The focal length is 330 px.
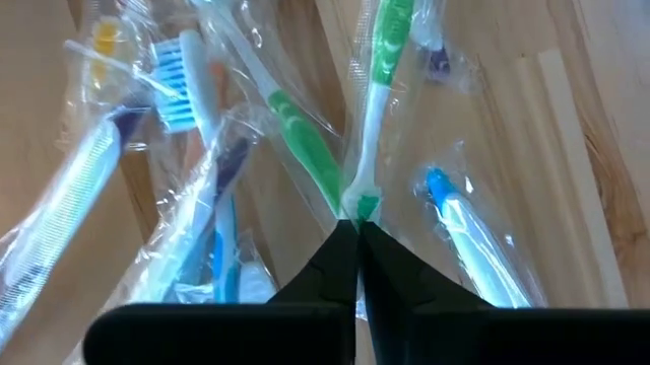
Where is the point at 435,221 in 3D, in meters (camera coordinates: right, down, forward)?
(0.041, 0.014, 0.124)

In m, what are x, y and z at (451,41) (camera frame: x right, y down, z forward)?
(0.048, -0.055, 0.125)

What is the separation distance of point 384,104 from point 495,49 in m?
0.053

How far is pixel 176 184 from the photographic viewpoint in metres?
0.113

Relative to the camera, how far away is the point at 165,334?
35mm

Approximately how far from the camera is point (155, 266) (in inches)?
3.82

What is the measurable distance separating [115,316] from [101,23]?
0.349ft

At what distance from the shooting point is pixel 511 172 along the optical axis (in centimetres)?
12.7

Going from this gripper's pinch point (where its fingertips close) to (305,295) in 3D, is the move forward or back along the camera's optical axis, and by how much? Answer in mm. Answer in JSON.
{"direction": "back", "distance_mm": 49}

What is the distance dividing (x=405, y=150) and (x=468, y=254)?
0.145ft

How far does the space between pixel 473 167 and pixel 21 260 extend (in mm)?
154

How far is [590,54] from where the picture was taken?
128 mm

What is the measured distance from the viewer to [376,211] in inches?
4.44

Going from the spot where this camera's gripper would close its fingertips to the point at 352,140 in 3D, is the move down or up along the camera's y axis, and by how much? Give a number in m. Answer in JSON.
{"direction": "up", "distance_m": 0.035}

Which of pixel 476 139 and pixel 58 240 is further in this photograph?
pixel 476 139

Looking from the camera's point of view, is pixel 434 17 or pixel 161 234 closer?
pixel 161 234

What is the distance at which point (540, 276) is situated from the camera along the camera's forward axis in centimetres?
12.8

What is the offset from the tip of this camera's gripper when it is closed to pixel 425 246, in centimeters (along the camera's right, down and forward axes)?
(2.7, 0.4, 1.5)

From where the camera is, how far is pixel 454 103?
0.411 ft

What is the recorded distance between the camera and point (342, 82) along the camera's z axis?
0.402 feet

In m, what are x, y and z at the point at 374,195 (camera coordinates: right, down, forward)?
(0.016, 0.003, 0.110)

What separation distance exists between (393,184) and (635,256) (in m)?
0.102

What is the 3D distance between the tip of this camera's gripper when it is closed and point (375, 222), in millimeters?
11

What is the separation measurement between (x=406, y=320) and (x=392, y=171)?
0.071 meters
